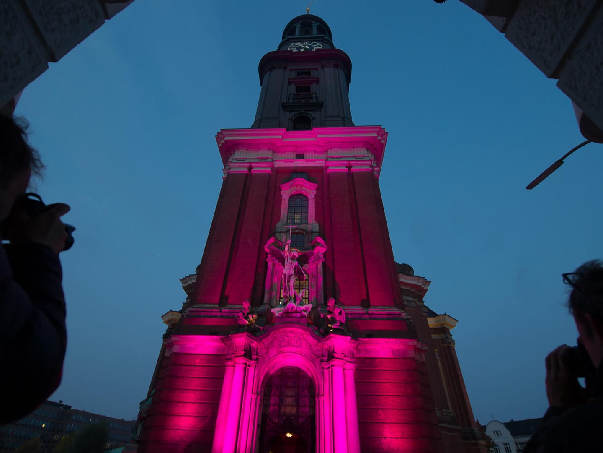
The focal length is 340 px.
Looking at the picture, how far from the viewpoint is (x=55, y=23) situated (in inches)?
103

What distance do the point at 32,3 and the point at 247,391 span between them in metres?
10.3

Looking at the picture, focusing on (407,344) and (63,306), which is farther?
(407,344)

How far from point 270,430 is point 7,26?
11.4m

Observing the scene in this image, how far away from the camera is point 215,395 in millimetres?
10792

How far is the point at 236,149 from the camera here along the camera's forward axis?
741 inches

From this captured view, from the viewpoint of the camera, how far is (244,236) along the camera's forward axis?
15293mm

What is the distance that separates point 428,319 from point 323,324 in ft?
45.2

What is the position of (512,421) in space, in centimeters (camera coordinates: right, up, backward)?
(3659, -3377, -6030)

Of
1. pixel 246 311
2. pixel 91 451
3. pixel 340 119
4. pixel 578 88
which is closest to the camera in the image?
pixel 578 88

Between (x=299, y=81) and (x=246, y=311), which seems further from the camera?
(x=299, y=81)

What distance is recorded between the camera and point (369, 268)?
1400cm

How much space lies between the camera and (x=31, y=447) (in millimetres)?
42051

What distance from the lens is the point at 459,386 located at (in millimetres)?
20234

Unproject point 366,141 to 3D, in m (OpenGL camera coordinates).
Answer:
(3.47, 4.56, -18.55)

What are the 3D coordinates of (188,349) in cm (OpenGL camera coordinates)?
(-387, -420, -1169)

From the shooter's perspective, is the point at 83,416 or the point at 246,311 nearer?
the point at 246,311

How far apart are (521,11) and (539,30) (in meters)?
0.27

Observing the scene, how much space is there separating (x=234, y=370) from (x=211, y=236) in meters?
6.73

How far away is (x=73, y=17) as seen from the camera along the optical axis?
278 centimetres

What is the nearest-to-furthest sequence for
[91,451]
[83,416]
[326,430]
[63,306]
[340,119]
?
[63,306]
[326,430]
[340,119]
[91,451]
[83,416]

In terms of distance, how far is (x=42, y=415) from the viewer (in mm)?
60087

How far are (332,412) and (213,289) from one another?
21.0ft
